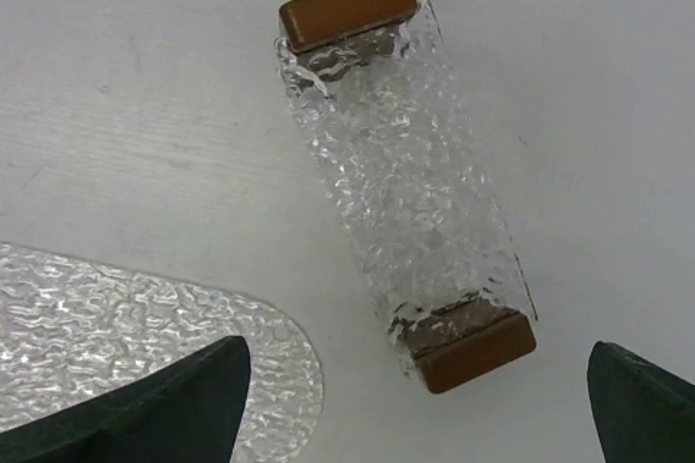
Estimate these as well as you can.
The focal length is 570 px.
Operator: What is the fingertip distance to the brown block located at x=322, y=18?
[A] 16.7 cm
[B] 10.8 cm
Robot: A
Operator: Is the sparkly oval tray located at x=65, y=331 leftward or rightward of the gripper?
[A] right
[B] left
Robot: B
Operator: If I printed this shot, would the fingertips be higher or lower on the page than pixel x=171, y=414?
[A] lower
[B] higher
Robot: B
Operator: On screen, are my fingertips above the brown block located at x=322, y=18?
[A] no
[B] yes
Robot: A
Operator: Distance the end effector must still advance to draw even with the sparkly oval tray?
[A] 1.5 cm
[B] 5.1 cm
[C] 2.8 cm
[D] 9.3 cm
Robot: D
